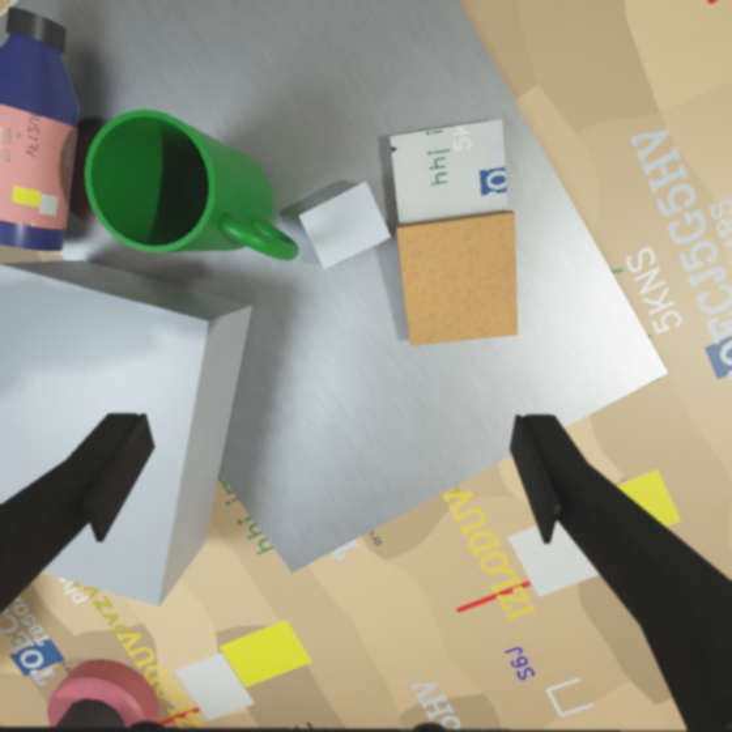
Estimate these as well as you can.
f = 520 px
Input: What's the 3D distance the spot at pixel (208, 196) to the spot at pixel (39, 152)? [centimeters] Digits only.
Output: 9.9
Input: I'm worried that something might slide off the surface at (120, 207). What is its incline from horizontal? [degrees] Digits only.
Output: 90
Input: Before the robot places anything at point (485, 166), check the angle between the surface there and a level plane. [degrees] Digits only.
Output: 0
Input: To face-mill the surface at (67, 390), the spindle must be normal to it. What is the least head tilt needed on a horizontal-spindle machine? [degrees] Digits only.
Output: 90
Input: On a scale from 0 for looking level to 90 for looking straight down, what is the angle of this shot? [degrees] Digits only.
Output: 76
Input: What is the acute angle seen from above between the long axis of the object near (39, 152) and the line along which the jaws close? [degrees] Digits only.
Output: 75
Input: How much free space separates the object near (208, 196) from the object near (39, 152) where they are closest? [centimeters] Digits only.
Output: 6.3
